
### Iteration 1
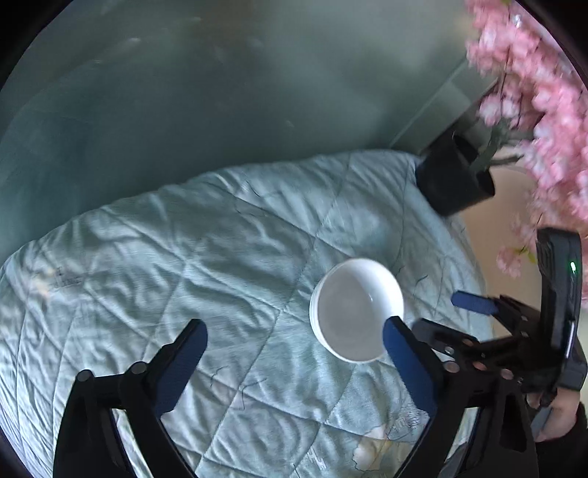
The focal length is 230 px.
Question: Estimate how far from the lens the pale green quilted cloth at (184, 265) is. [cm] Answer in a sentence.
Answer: From the look of it, the pale green quilted cloth at (184, 265) is 21.1 cm from the camera.

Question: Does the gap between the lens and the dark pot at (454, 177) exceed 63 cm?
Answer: No

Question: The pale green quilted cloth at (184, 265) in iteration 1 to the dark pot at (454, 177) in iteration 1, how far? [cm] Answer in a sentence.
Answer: A string stretched from the pale green quilted cloth at (184, 265) in iteration 1 to the dark pot at (454, 177) in iteration 1 would measure 39.7 cm.

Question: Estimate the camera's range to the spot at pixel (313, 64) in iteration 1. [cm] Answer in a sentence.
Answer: The camera sees the spot at pixel (313, 64) in iteration 1 at a depth of 21.0 cm.


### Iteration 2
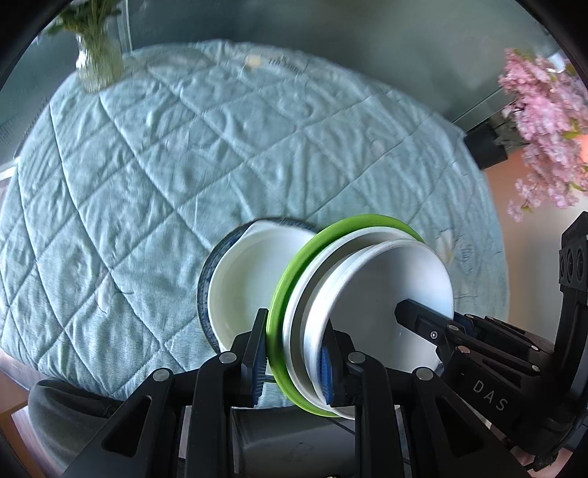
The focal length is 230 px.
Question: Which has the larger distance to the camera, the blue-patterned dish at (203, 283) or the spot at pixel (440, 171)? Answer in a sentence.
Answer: Of the two, the blue-patterned dish at (203, 283) and the spot at pixel (440, 171), the farther is the spot at pixel (440, 171).

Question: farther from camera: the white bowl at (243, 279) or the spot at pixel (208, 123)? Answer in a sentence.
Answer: From the camera's viewpoint, the farther of the white bowl at (243, 279) and the spot at pixel (208, 123) is the spot at pixel (208, 123).

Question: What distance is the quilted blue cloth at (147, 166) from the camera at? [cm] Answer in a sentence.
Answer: The estimated depth of the quilted blue cloth at (147, 166) from the camera is 22.0 cm.

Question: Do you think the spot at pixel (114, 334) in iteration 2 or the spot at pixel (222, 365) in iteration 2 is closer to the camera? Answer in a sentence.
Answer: Between the spot at pixel (222, 365) in iteration 2 and the spot at pixel (114, 334) in iteration 2, the nearer to the camera turns out to be the spot at pixel (222, 365) in iteration 2.

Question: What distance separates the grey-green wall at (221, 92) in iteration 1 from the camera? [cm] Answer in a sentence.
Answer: The grey-green wall at (221, 92) in iteration 1 appears at a camera distance of 21.2 cm.

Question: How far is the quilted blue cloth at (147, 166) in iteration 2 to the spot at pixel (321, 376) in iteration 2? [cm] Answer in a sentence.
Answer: distance from the quilted blue cloth at (147, 166) in iteration 2 to the spot at pixel (321, 376) in iteration 2 is roughly 28.3 cm

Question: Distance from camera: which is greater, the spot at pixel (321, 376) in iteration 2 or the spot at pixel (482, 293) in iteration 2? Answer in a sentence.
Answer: Of the spot at pixel (321, 376) in iteration 2 and the spot at pixel (482, 293) in iteration 2, the more distant from the viewpoint is the spot at pixel (482, 293) in iteration 2.

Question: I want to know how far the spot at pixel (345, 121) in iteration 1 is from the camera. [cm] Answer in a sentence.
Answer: From where the picture was taken, the spot at pixel (345, 121) in iteration 1 is about 33.6 cm away.

